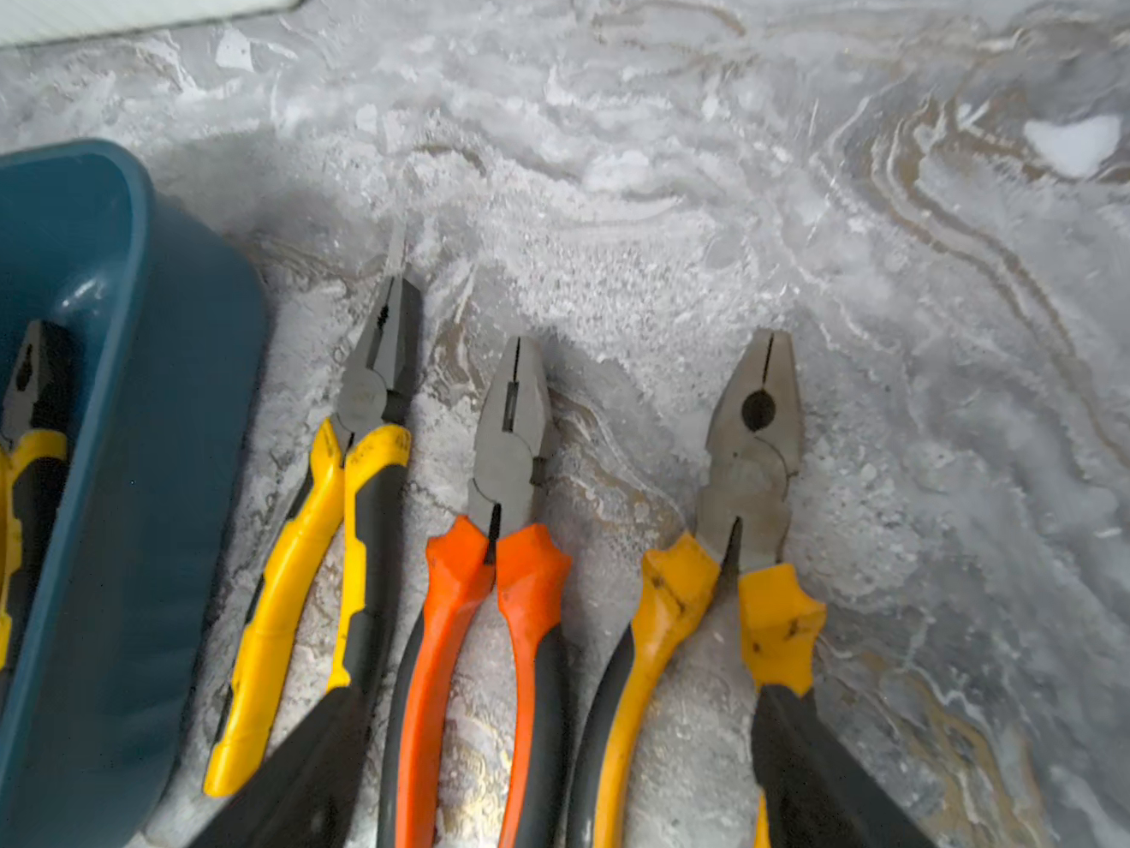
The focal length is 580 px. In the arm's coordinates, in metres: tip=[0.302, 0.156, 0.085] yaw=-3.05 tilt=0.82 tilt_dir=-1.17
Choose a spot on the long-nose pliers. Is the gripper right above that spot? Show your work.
Long-nose pliers: pixel (494, 549)
Spot straight below the gripper: (637, 676)
Offset right in the image: about -0.043 m
Offset up in the image: about 0.030 m
Image right, in the arm's axes = (cos(yaw), sin(yaw)) = (cos(-3.05), sin(-3.05)) = (-0.996, -0.091)
Image up, in the arm's axes = (-sin(yaw), cos(yaw)) = (0.091, -0.996)
Move = offset right * image right + offset up * image up = -0.043 * (-0.996, -0.091) + 0.030 * (0.091, -0.996) = (0.046, -0.026) m
Target = tip + move = (0.302, 0.156) + (0.046, -0.026) = (0.348, 0.130) m
Distance to move = sqrt(0.046^2 + (-0.026)^2) = 0.053 m
Lined up (within 0.02 m)? 0.053 >= 0.02, so no
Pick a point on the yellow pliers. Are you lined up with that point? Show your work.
Yellow pliers: pixel (756, 432)
Spot straight below the gripper: (637, 676)
Offset right in the image: about 0.034 m
Offset up in the image: about 0.058 m
Image right, in the arm's axes = (cos(yaw), sin(yaw)) = (cos(-3.05), sin(-3.05)) = (-0.996, -0.091)
Image up, in the arm's axes = (-sin(yaw), cos(yaw)) = (0.091, -0.996)
Move = offset right * image right + offset up * image up = 0.034 * (-0.996, -0.091) + 0.058 * (0.091, -0.996) = (-0.029, -0.061) m
Target = tip + move = (0.302, 0.156) + (-0.029, -0.061) = (0.273, 0.095) m
Distance to move = sqrt((-0.029)^2 + (-0.061)^2) = 0.068 m
Lined up (within 0.02 m)? 0.068 >= 0.02, so no
